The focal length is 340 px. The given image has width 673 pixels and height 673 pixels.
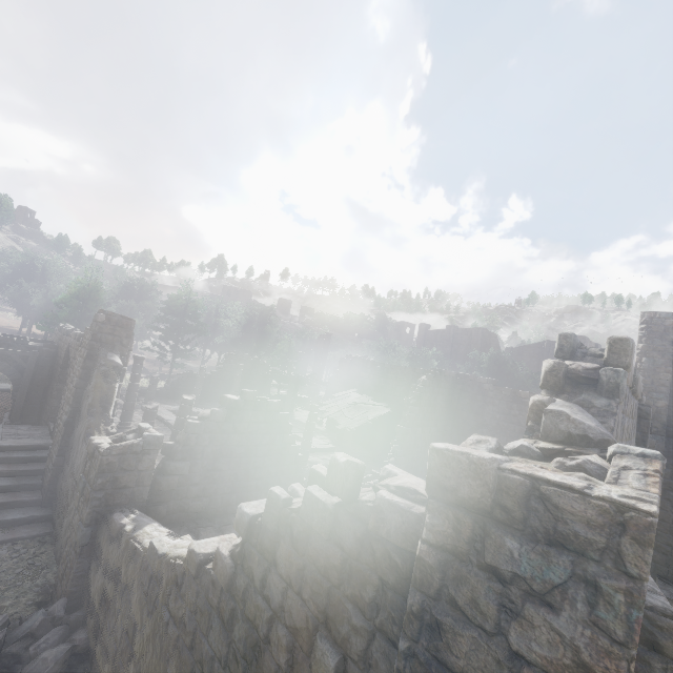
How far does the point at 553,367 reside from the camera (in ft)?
12.7

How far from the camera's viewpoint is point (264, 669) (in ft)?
13.1

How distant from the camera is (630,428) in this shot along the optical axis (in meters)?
6.59

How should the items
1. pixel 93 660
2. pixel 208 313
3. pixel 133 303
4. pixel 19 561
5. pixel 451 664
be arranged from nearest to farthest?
pixel 451 664 → pixel 93 660 → pixel 19 561 → pixel 133 303 → pixel 208 313

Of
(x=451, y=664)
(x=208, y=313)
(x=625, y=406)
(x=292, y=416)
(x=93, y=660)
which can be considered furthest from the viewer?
(x=208, y=313)

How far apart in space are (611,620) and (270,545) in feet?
11.8

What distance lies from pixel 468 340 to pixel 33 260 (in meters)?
71.1

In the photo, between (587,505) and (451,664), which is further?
(451,664)

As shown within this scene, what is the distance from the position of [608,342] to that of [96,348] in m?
15.0

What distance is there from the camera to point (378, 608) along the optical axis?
123 inches

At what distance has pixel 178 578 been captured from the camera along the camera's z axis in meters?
5.71

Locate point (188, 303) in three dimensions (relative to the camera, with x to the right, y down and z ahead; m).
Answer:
(-16.49, -3.70, 37.56)

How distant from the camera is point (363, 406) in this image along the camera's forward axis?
920 inches

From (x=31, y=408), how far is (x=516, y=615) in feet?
76.0

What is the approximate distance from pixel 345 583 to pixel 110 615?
697cm

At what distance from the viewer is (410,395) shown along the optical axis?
20188 millimetres

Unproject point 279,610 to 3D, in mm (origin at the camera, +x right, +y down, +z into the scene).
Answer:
(-682, 3259, 4004)

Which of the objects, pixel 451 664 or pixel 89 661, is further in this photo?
pixel 89 661

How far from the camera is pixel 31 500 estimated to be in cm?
1198

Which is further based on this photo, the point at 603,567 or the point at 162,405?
the point at 162,405

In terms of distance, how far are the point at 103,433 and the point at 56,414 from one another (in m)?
8.03

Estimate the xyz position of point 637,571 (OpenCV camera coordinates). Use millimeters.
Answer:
(1632, 1273, 1823)

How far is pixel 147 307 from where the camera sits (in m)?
56.6
